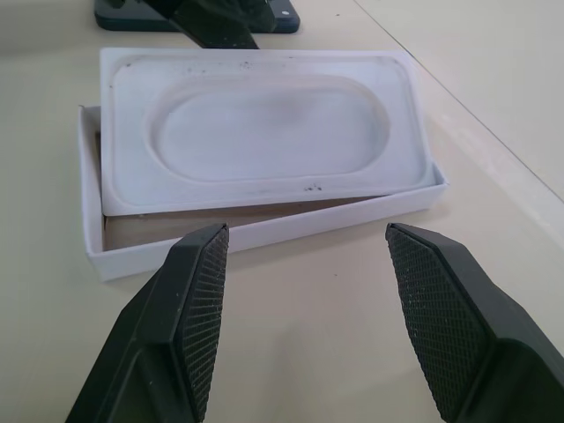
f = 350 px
Pixel 157,197 has a depth from the camera of 0.152 m.
The camera is separated from the dark blue phone at 118,16 by 0.250 m.
In this image, the depth of pixel 118,243 is roughly 0.156 m.
